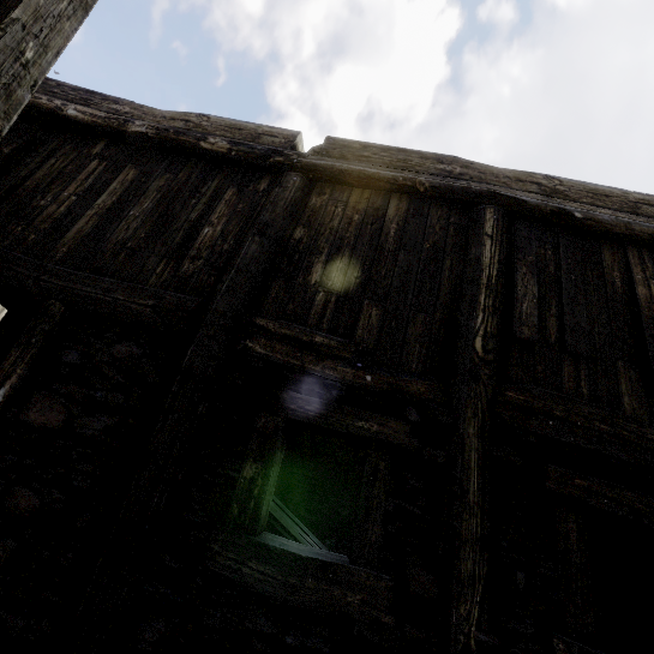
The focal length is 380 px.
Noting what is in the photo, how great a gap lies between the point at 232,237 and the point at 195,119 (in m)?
2.27

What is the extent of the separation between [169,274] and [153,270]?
20 centimetres

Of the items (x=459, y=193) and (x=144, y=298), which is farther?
(x=459, y=193)

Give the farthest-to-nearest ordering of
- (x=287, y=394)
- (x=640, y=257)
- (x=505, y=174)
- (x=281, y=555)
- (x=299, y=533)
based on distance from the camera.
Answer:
(x=299, y=533), (x=505, y=174), (x=640, y=257), (x=287, y=394), (x=281, y=555)

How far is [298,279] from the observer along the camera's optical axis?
401cm

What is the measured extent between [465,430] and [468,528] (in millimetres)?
731

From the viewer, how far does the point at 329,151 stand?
16.4 ft

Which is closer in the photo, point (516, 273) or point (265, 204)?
point (516, 273)

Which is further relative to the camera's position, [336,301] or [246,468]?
[336,301]

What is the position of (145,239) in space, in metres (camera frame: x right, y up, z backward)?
(-2.05, 0.99, -4.31)

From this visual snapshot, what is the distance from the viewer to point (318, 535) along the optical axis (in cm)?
1051

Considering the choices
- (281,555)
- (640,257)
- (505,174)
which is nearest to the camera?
(281,555)

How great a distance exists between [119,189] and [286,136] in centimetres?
223

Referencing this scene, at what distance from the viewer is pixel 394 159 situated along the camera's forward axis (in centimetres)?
488

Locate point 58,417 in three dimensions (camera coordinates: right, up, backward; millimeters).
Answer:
(-2305, -767, -3280)

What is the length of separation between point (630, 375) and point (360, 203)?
3225 millimetres

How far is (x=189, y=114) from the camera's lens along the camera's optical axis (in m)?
5.36

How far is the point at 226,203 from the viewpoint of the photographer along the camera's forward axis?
457 centimetres

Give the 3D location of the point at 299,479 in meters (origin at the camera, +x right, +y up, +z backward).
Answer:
(-0.87, -4.69, -11.86)

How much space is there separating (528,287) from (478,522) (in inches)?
91.2

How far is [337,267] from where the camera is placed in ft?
13.4

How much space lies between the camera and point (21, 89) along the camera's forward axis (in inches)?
78.4

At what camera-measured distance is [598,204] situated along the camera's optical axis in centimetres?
448
